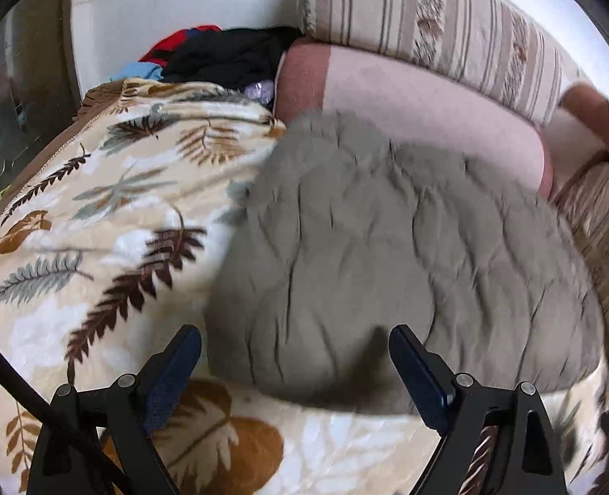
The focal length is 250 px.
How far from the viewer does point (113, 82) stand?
0.418 metres

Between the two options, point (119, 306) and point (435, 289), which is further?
point (119, 306)

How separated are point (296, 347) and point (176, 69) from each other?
2.332ft

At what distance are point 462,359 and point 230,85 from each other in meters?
0.608

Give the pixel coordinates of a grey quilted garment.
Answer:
(380,246)

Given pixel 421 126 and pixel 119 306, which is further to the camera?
pixel 421 126

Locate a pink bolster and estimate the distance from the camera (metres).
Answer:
[421,106], 0.422 metres

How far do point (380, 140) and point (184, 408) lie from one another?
314mm

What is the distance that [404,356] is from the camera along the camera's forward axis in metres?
0.091

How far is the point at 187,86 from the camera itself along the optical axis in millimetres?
424

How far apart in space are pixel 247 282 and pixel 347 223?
0.074 meters

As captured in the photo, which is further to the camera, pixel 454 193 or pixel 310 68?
pixel 310 68

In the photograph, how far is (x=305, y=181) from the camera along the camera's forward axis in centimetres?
17.7

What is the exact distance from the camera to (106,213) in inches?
9.91

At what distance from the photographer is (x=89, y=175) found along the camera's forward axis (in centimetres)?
29.7

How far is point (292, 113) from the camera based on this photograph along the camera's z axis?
1.548 feet

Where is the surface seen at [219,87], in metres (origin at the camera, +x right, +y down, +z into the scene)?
(-0.179, -0.344, 0.440)

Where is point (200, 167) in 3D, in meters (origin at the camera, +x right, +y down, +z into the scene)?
(-0.150, -0.118, 0.333)

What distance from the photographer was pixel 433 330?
0.127 metres
